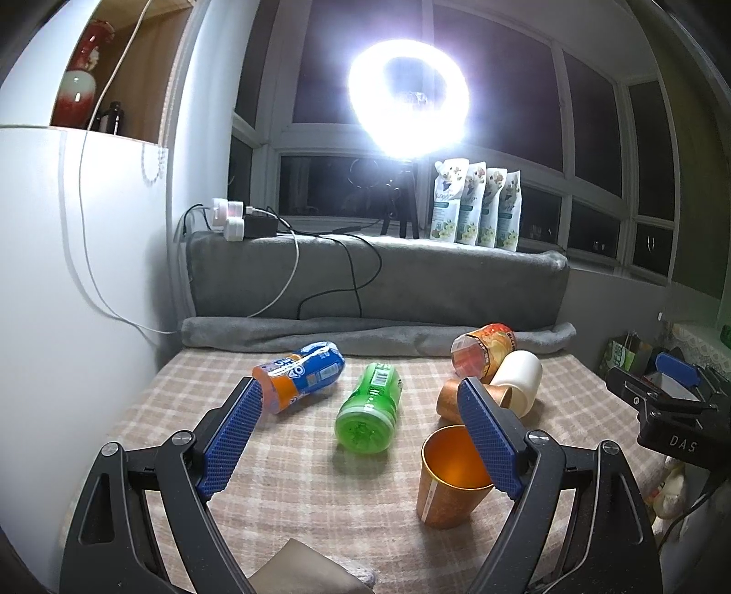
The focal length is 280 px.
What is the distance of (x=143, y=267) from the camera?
397mm

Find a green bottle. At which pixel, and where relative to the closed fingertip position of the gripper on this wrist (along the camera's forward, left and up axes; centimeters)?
(370, 409), offset (14.3, -1.1, -7.3)

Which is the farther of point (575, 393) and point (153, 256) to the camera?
point (153, 256)

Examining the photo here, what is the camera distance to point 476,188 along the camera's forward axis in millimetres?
646

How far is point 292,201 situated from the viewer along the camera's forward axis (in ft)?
4.007

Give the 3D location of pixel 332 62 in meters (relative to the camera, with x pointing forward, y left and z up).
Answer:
(0.963, 0.133, 1.141)

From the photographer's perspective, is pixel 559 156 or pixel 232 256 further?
pixel 559 156

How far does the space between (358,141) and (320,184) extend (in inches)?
10.56

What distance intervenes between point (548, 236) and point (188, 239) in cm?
168.0

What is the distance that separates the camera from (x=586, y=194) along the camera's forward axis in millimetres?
1189

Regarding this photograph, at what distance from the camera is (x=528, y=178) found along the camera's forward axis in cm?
118.2

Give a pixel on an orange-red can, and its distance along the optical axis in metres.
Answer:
(482, 350), 0.397 metres

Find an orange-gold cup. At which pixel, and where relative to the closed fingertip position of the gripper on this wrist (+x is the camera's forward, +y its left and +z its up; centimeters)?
(450, 475), offset (8.9, -8.5, -12.7)

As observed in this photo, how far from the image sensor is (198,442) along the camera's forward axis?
0.068 metres

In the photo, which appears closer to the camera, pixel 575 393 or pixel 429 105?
pixel 575 393

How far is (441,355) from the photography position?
510mm

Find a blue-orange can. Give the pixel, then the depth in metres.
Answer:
[299, 377], 0.345 metres

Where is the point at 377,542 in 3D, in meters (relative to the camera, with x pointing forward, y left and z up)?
(0.178, -0.015, -0.206)

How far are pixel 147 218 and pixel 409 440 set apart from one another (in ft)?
1.835

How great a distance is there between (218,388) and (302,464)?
190mm

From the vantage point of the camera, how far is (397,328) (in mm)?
516
